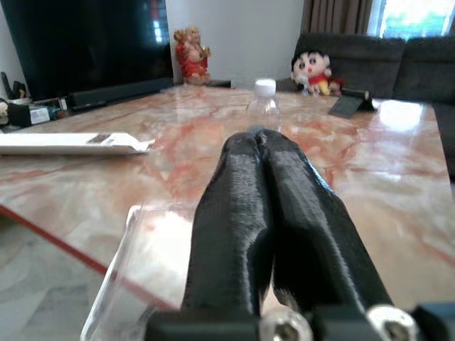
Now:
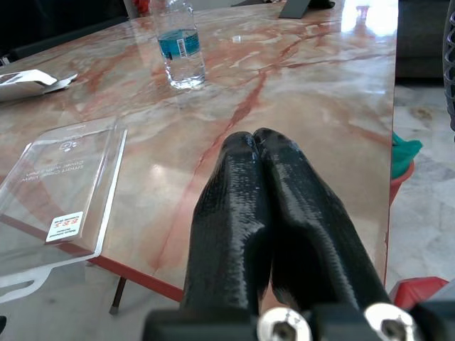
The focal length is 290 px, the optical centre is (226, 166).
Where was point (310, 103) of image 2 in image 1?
[381, 213]
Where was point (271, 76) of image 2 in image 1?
[337, 177]
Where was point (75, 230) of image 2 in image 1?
hidden
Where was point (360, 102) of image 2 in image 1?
[428, 221]
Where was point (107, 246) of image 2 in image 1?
hidden
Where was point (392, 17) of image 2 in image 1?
[435, 134]
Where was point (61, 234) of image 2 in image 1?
hidden
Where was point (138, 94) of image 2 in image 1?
hidden
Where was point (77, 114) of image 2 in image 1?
[164, 183]
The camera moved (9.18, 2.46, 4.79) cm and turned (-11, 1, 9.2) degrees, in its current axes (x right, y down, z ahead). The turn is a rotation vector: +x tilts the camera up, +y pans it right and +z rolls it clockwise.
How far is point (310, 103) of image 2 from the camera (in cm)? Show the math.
Match in image 1: (381, 213)
Lens distortion: small
With the camera's turn undone = (381, 213) rotated by (11, -1, -9.2) degrees = (375, 132)
Parallax in x = 375 − 310 = 65 px
Pixels from centre = 375 − 226 = 149 px
Depth = (focal length × move right − pixels from centre × move ahead) ÷ parallax = (290 × 9.18 − 149 × 4.79) ÷ 65 = (2662.2 − 713.71) ÷ 65 = 1948.49 ÷ 65 = 30.0 cm
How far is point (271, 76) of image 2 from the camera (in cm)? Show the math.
Match in image 1: (337, 177)
Lens distortion: small
With the camera's turn undone = (337, 177) rotated by (11, -1, -9.2) degrees = (329, 103)
Parallax in x = 329 − 271 = 58 px
Pixels from centre = 329 − 226 = 103 px
Depth = (focal length × move right − pixels from centre × move ahead) ÷ parallax = (290 × 9.18 − 103 × 4.79) ÷ 58 = (2662.2 − 493.37) ÷ 58 = 2168.83 ÷ 58 = 37.4 cm
